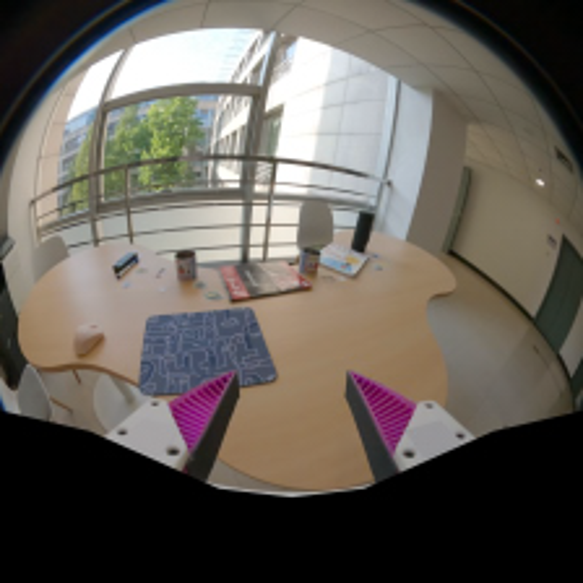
Depth reading at the point at column 225, row 295 (inches)? 26.3 inches.
What's the length of the vector from the point at column 219, row 173 to the wooden table at pixel column 365, row 326 (inches)? 71.0 inches.
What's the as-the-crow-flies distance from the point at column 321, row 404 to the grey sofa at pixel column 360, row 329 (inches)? I can't answer that: there isn't a grey sofa in the photo.
Depth check: is the point at column 441, row 331 in front of the point at column 459, row 248 from the camera's point of view? (yes/no) Yes.
What is the distance between the camera and the cup at pixel column 186, row 264 (inches)? 26.2 inches.
closest to cam between the grey-blue patterned mouse mat at pixel column 209, row 347 and the point at column 183, row 300? The grey-blue patterned mouse mat at pixel column 209, row 347.
